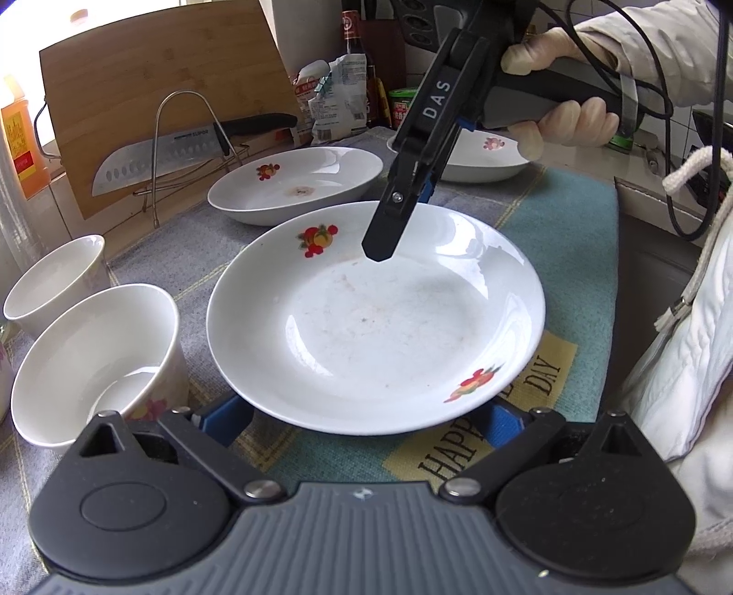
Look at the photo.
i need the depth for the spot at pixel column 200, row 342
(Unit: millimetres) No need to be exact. 202 mm.
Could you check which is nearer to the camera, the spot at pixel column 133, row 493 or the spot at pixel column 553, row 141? The spot at pixel column 133, row 493.
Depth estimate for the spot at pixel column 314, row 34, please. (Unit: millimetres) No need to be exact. 520 mm.
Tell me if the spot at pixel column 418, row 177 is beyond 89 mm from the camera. Yes.
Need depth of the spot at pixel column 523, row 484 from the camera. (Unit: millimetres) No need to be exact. 57 mm.
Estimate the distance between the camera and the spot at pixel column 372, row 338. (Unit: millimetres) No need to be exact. 181 mm.
